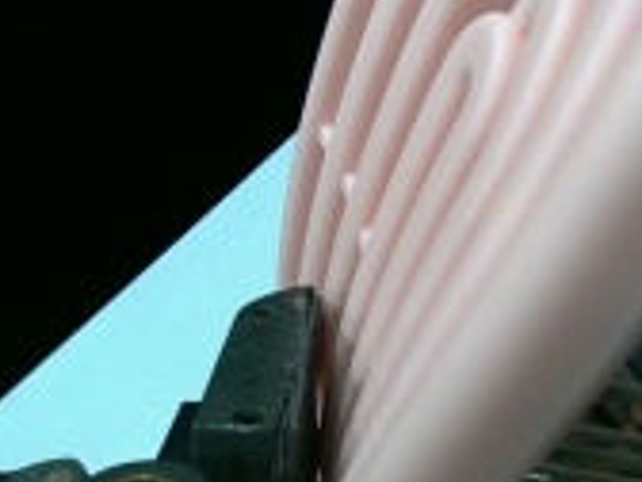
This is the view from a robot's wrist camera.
Looking at this photo, what's the depth of the point at (246,334)? Report lengths in meters. Format: JSON Answer: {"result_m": 0.095}
I'd like the distance from the camera to the point at (173,399). Report lengths in meters. Format: JSON Answer: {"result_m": 0.399}
Is the point at (120,300) located more distant from the camera compared to the point at (215,457)? Format: JSON Answer: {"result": true}
If I'm looking through this camera, how far away is the point at (116,388)? Report lengths in meters. Format: JSON Answer: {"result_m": 0.439}
How much distance separates the camera from the point at (208,269)? Report lengths in meters. Format: JSON Answer: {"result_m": 0.481}
is the point at (578,472) closer than 0.1 m to the camera
Format: JSON Answer: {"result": true}
So how far is the point at (246,334) from the point at (173,399)? Report lengths in meters. Format: JSON Answer: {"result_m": 0.317}
